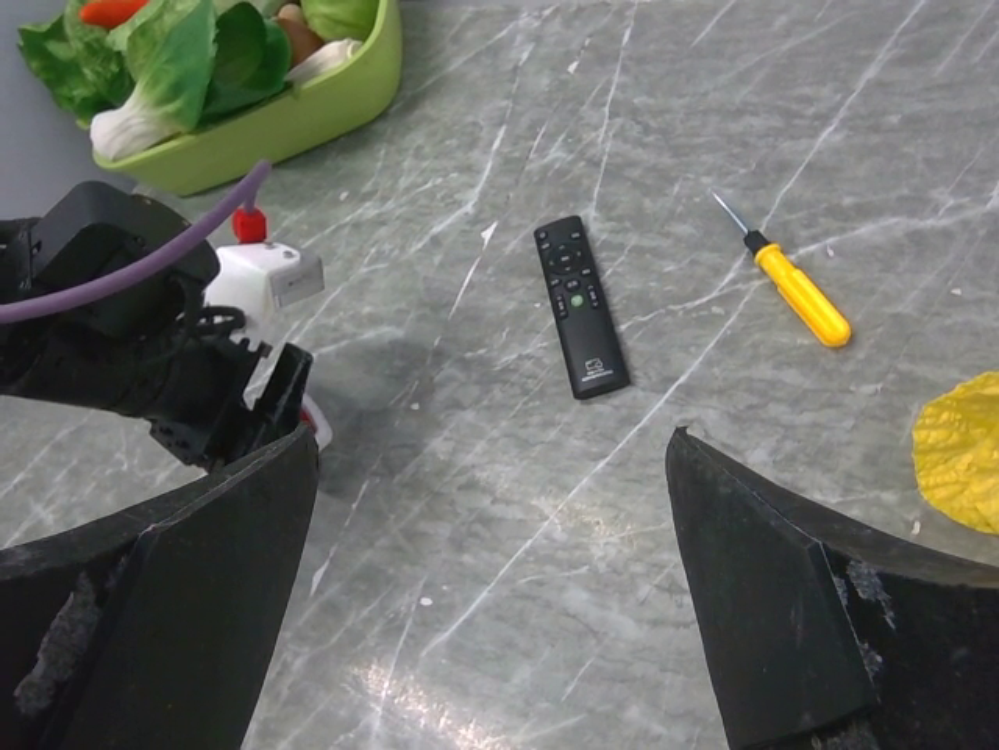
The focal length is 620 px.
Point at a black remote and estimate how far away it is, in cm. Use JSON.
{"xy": [590, 347], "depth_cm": 42.6}
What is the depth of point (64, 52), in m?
0.611
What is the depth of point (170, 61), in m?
0.526
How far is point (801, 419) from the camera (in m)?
0.374
